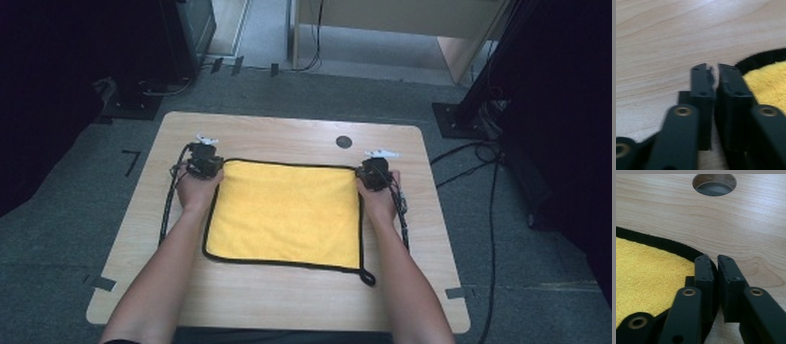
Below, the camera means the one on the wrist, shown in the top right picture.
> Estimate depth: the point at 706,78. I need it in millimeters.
The depth is 92 millimeters.
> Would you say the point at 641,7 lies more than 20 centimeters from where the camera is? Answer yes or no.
no
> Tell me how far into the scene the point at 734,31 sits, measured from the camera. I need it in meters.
Roughly 0.138 meters.
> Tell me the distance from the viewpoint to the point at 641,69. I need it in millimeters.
Roughly 125 millimeters.
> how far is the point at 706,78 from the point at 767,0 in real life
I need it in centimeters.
Looks like 9.7 centimeters.
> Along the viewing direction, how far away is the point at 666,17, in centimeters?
It's 14.2 centimeters away.
